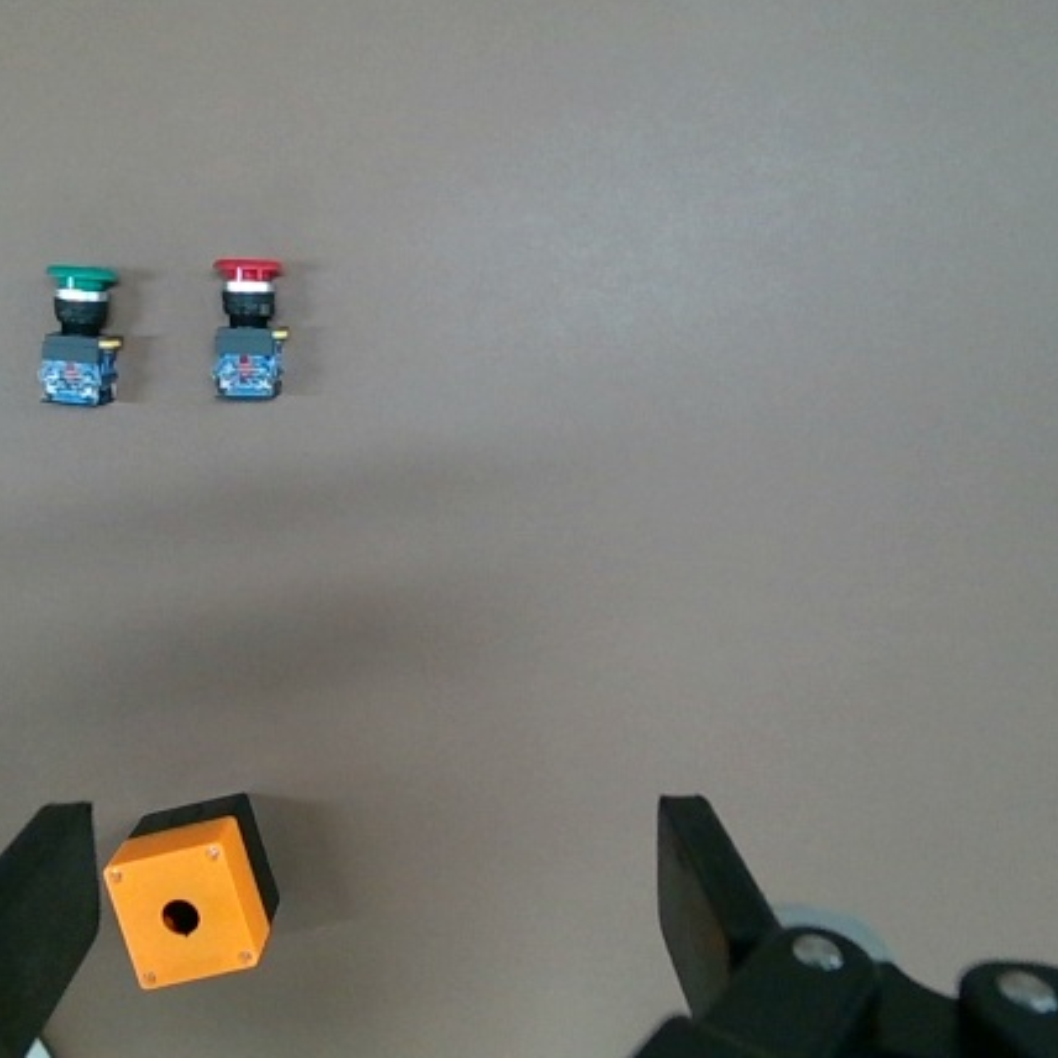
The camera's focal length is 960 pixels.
Tell me if the orange box would slide into a 6 inches opening without touching the sides.
(1) No
(2) Yes
2
